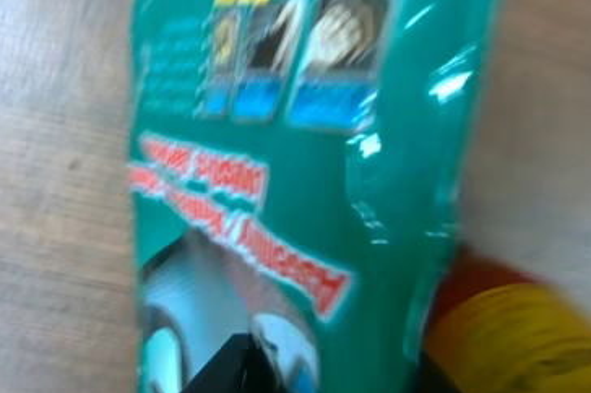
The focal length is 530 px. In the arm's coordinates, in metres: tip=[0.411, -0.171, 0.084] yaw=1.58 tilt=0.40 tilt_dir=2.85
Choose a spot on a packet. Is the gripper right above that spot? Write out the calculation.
Packet: at (312, 25)
Where the gripper would land: (321, 361)
Error right in the image ≈ -0.001 m
Error up in the image ≈ 0.060 m
Image right, in the arm's axes = (cos(yaw), sin(yaw)) = (cos(1.58), sin(1.58)) = (-0.009, 1.000)
Image up, in the arm's axes = (-sin(yaw), cos(yaw)) = (-1.000, -0.009)
Move = error right * image right + error up * image up = -0.001 * (-0.009, 1.000) + 0.060 * (-1.000, -0.009) = (-0.060, -0.002) m
Target = tip + move = (0.411, -0.171) + (-0.060, -0.002) = (0.351, -0.173) m
Distance to move = sqrt((-0.060)^2 + (-0.002)^2) = 0.060 m
Lined up (within 0.02 m)? 0.060 >= 0.02, so no
